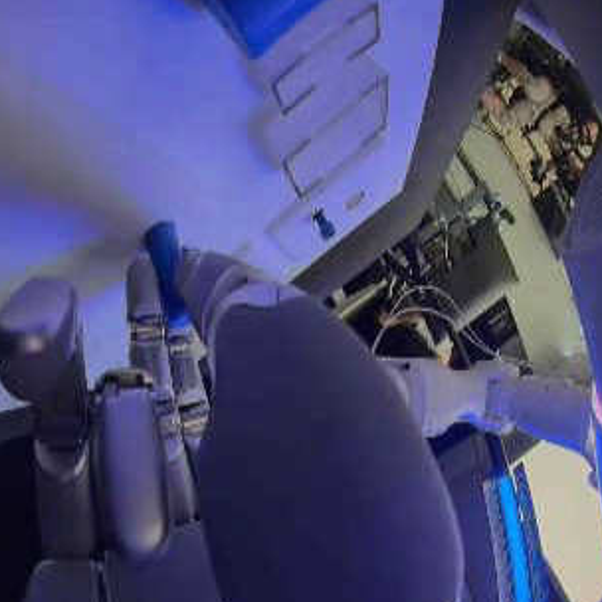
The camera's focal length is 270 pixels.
deeper of point <169, 121> and point <86, 125>: Point <169, 121>.
point <363, 153> vs point <129, 218> nearer camera: Point <129, 218>.
measured depth of point <404, 137>: 230 mm.
point <224, 193> range from camera: 148 mm.
distance from camera to point <86, 88>: 59 mm.
distance from point <363, 153> to point <169, 121>: 155 mm.
